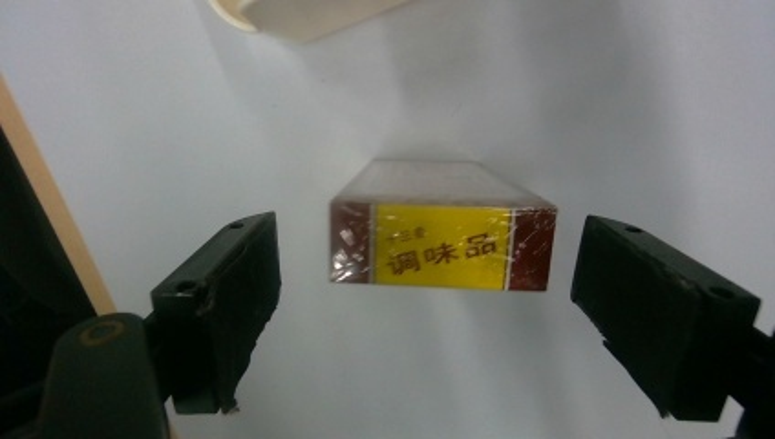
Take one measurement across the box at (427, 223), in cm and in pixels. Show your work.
Physical span: about 5.9 cm
Edges: (330, 219), (553, 229)
Apparent span = sqrt((553 - 330)^2 + (229 - 219)^2) = 223 px
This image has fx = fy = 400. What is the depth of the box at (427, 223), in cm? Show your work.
Depth = focal length * physical span / apparent span = 400 * 5.9 / 223 = 10.6 cm
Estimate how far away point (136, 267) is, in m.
0.243
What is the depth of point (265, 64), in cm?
21.4
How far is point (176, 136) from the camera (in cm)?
22.5
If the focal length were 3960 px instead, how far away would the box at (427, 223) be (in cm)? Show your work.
Depth = focal length * physical span / apparent span = 3960 * 5.9 / 223 = 104.8 cm
